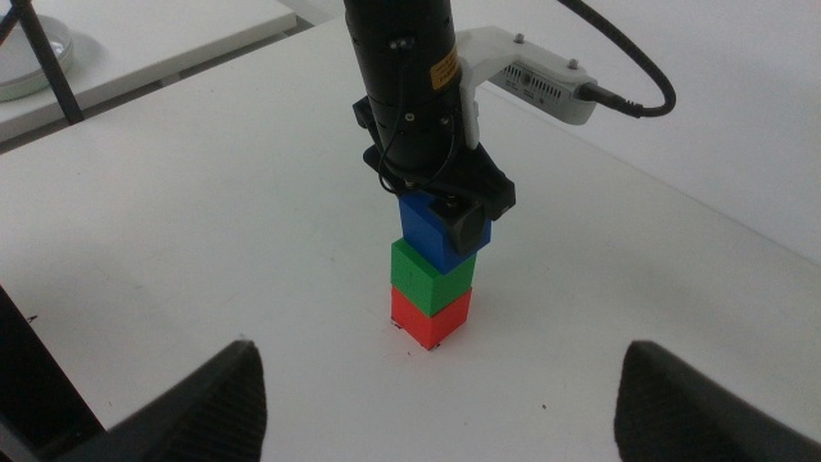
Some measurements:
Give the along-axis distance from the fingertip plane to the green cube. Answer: Around 30.5 cm
